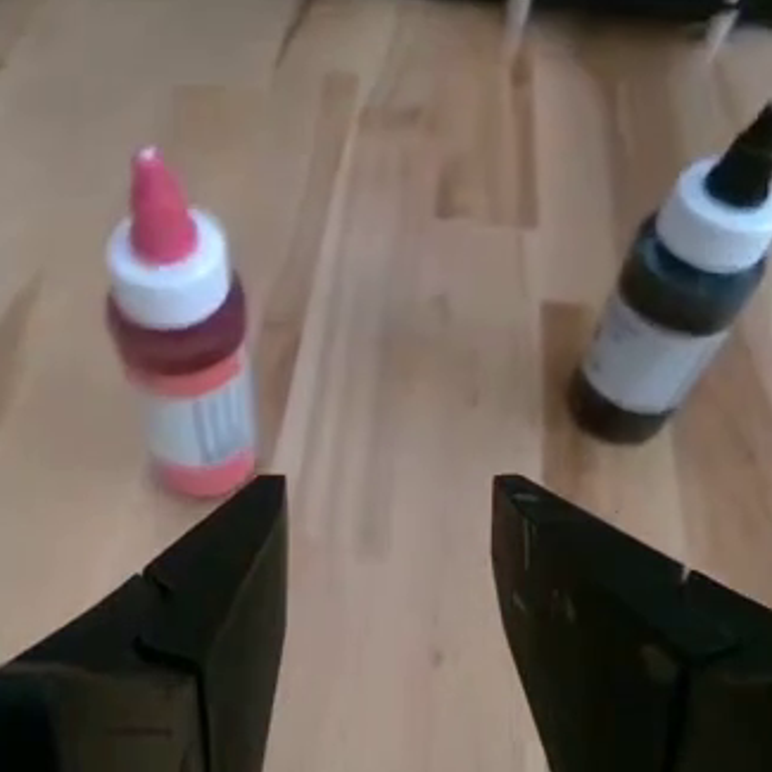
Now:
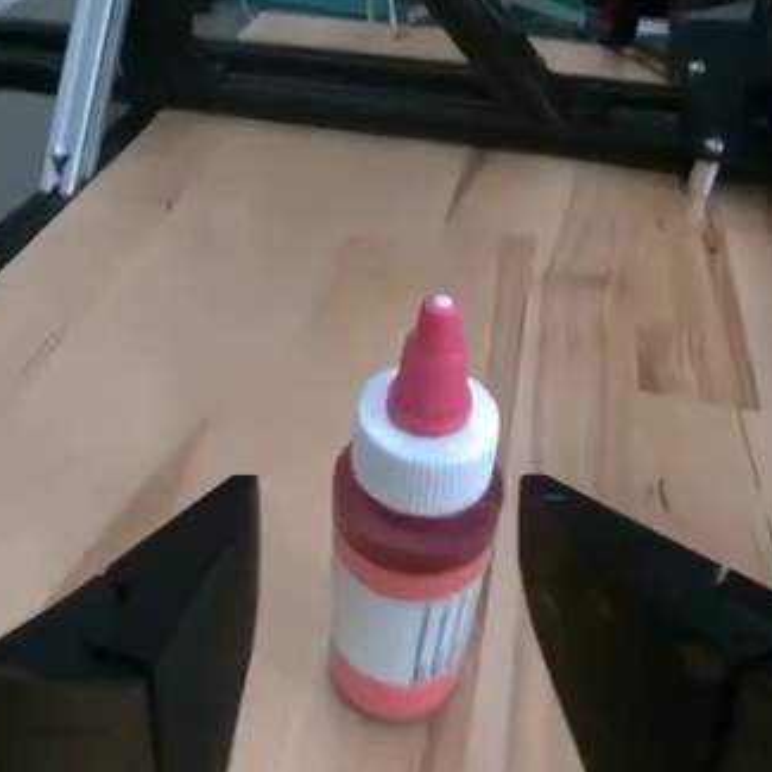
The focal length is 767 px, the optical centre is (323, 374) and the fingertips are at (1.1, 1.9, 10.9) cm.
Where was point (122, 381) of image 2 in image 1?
out of view
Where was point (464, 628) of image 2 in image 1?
[239, 415]
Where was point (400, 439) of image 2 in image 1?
[144, 271]
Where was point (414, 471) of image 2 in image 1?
[162, 294]
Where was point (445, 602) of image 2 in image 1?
[211, 394]
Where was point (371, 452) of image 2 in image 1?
[126, 286]
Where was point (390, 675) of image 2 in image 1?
[186, 461]
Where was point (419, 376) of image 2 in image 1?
[146, 219]
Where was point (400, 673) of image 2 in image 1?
[191, 458]
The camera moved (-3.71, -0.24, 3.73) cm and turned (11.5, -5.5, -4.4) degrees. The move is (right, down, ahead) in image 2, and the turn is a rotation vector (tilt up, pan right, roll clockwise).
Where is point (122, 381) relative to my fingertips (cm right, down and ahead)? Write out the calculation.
Match in image 1: out of view, so can't triangulate
Estimated depth: about 28.8 cm
Right of the camera = (x - centre x) * depth / focal length = (122 - 323) * 28.8 / 767 = -7.5 cm
Down from the camera = (y - centre y) * depth / focal length = (381 - 374) * 28.8 / 767 = 0.3 cm
From the fingertips = (right, down, depth) - fingertips = (-7.5, 0.3, 28.8) - (1.1, 1.9, 10.9) = (-8.6, -1.6, 17.9) cm
Between the fingers? no
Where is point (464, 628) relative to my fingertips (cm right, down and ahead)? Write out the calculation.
Match in image 1: (239, 415)
Lens distortion: small
Corrected for the turn = (239, 415) rotated by (-11.5, 5.5, 4.4) degrees = (303, 568)
Disparity in x = 303 - 464 = -161 px
Pixels from centre = 303 - 323 = -20 px
Depth = (focal length * move right - pixels from centre * move ahead) / disparity = (767 * (-3.71) - (-20) * 3.73) / (-161) = (-2845.57 - (-74.6)) / (-161) = -2770.97 / (-161) = 17.2 cm
Right of the camera = (x - centre x) * depth / focal length = (464 - 323) * 17.2 / 767 = 3.2 cm
Down from the camera = (y - centre y) * depth / focal length = (628 - 374) * 17.2 / 767 = 5.7 cm
From the fingertips = (right, down, depth) - fingertips = (3.2, 5.7, 17.2) - (1.1, 1.9, 10.9) = (2.1, 3.8, 6.3) cm
Between the fingers? no
